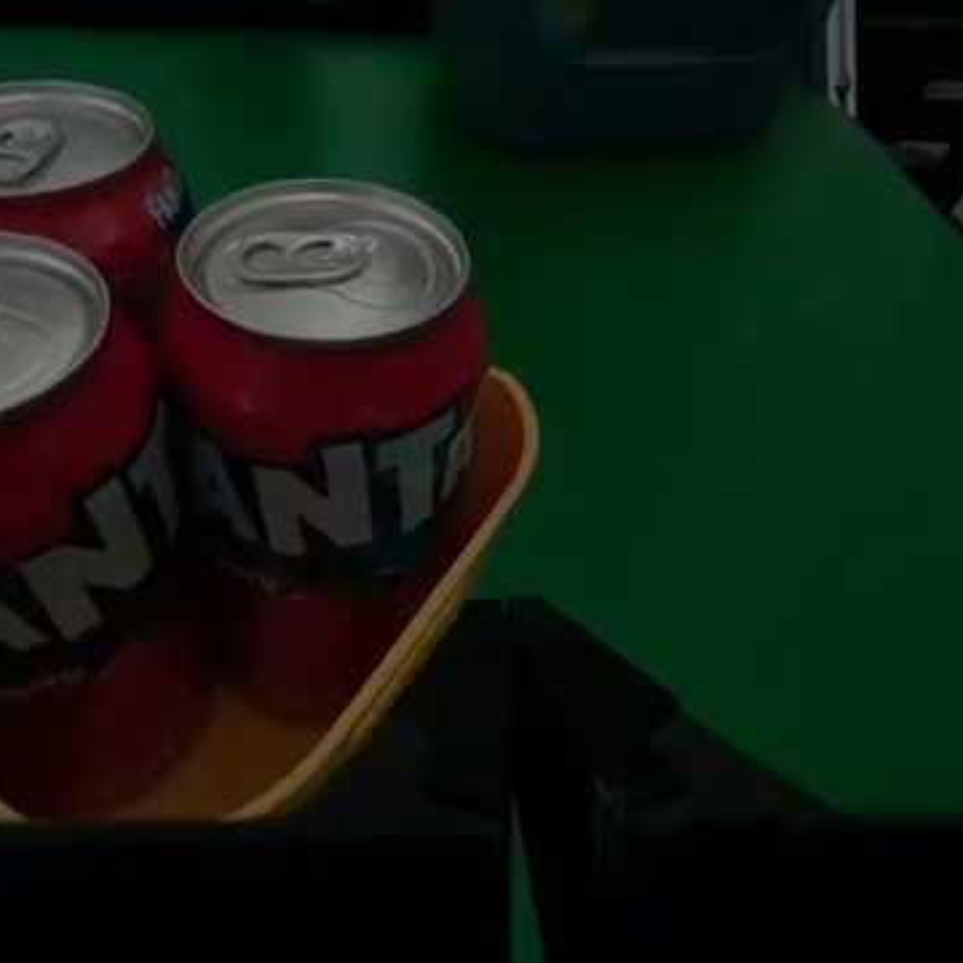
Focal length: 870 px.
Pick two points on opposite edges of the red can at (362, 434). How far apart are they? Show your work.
True size ≈ 5.5 cm
Opposite edges: (192, 471), (472, 411)
Size in pixels = sqrt((472 - 192)^2 + (471 - 411)^2) = 286 px
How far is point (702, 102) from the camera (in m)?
0.490
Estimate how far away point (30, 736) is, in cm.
17.5
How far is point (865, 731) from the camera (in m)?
0.245
